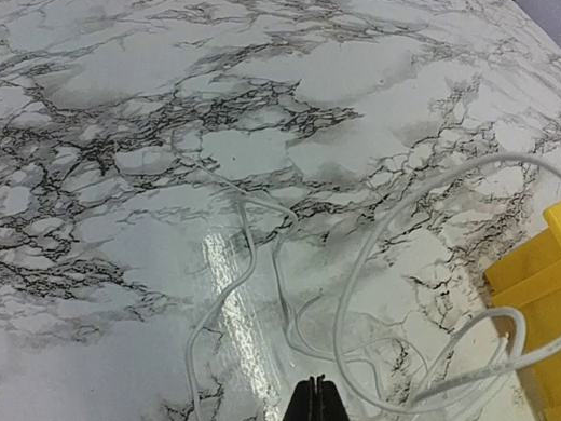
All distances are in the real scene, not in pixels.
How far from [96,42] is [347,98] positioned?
22.4 centimetres

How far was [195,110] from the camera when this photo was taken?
247 mm

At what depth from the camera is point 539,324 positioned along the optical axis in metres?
0.175

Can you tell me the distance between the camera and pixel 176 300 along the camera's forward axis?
0.182m

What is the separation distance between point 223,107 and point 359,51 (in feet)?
0.511

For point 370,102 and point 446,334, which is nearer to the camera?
point 446,334

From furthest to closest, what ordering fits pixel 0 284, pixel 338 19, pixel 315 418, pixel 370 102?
pixel 338 19, pixel 370 102, pixel 0 284, pixel 315 418

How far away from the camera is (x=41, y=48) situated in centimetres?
25.8

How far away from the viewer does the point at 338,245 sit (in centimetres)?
21.4

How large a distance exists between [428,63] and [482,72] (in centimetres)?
8.1

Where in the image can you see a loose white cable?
(463, 376)

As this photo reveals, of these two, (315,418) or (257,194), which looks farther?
(257,194)

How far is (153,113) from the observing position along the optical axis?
24.0 cm

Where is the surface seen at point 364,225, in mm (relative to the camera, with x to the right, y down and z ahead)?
(52, 9, 225)

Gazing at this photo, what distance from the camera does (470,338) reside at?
0.196 meters

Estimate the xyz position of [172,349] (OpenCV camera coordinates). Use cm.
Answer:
(-5.5, 6.9, 16.9)

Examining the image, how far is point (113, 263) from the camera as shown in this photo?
185 millimetres

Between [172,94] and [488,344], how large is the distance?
278 millimetres
